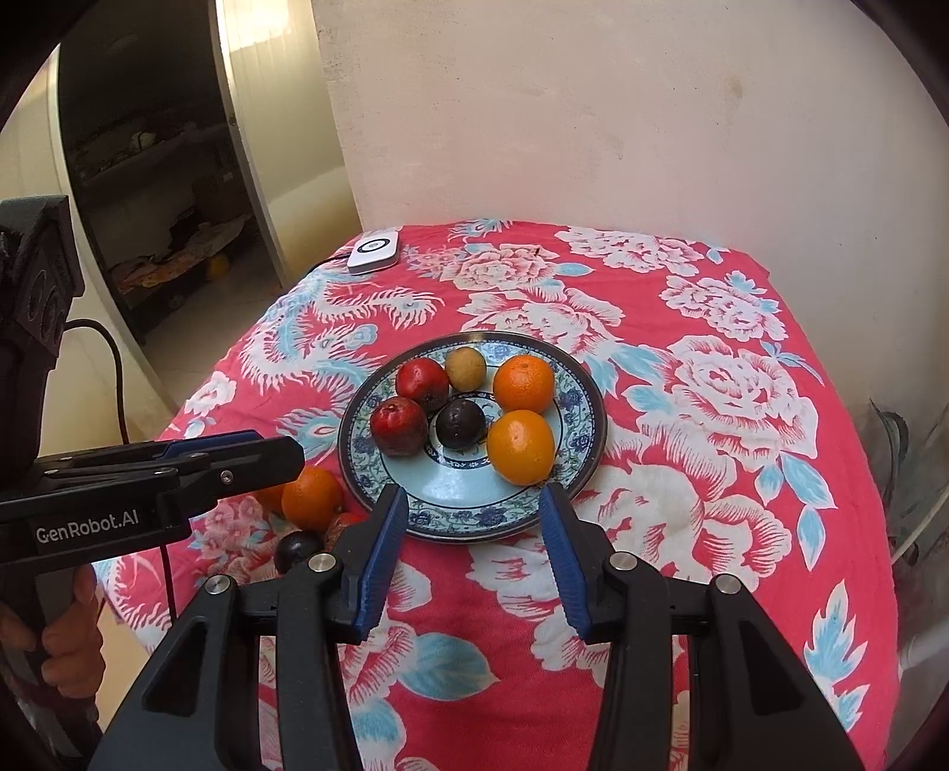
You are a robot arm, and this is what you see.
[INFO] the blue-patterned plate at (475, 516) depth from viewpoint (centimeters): 16
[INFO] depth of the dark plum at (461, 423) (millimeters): 187
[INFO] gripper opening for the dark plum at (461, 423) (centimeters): 3
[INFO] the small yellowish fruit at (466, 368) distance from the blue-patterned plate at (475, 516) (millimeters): 89
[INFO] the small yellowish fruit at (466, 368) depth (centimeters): 22
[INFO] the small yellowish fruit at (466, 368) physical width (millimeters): 24
